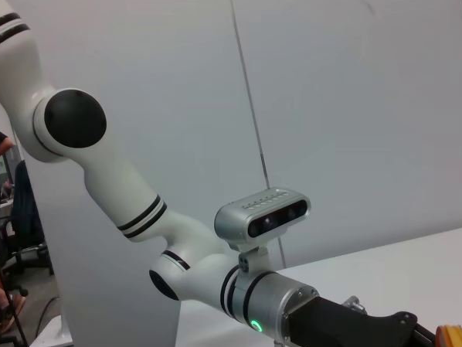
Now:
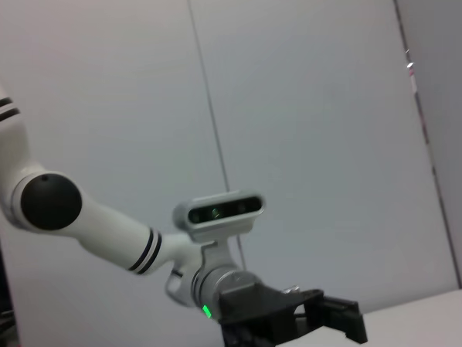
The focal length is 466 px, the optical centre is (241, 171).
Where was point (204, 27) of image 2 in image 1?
out of view
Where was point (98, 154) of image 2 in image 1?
[119, 79]
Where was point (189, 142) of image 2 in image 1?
[212, 65]
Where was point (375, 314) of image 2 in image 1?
[404, 242]
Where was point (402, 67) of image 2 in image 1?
out of view
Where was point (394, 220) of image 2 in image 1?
[430, 147]
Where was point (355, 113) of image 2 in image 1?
[393, 30]
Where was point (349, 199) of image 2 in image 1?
[382, 124]
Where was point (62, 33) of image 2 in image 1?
out of view
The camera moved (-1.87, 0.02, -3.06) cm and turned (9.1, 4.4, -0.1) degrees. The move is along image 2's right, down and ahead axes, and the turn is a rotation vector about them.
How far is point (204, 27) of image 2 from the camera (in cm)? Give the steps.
Match in image 1: out of view, so can't triangulate
Estimated depth ≈ 90.0 cm
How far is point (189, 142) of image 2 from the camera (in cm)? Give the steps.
Match in image 1: (212, 65)
Lens distortion: small
With the camera's turn undone = (212, 65) rotated by (-9.1, -4.4, 0.1) degrees = (177, 140)
Parallax in x = 177 - 189 = -12 px
Pixels from centre = 177 - 241 = -64 px
Depth = (focal length * move right - pixels from centre * move ahead) / parallax = (466 * (-1.87) - (-64) * (-3.06)) / (-12) = (-871.42 - 195.84) / (-12) = -1067.26 / (-12) = 88.9 cm
